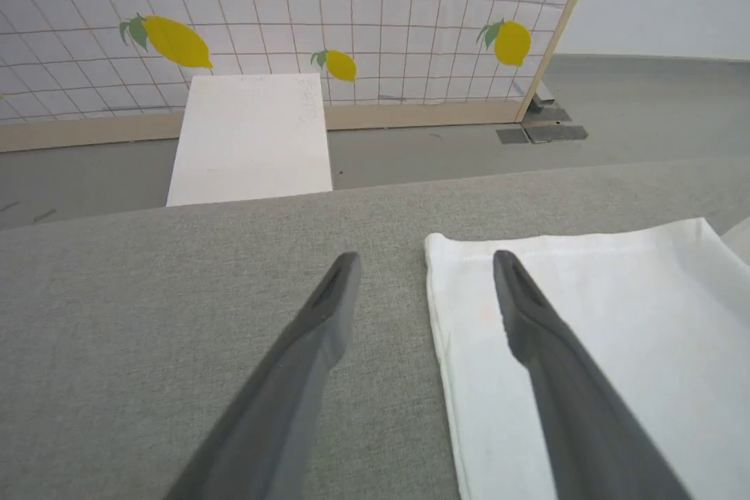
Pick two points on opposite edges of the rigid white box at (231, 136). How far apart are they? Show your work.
True span ≈ 21.9 cm
Edge pixels: (179, 141), (325, 129)
Apparent span = sqrt((325 - 179)^2 + (141 - 129)^2) = 146 px
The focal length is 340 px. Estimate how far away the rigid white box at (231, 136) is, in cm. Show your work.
Distance from the camera = focal length * true span / apparent span = 340 * 21.9 / 146 = 51.0 cm
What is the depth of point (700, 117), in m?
0.958
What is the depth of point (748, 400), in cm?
18.0
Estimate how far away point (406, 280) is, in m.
0.201
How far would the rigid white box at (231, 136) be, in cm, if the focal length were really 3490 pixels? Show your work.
Distance from the camera = focal length * true span / apparent span = 3490 * 21.9 / 146 = 523.5 cm
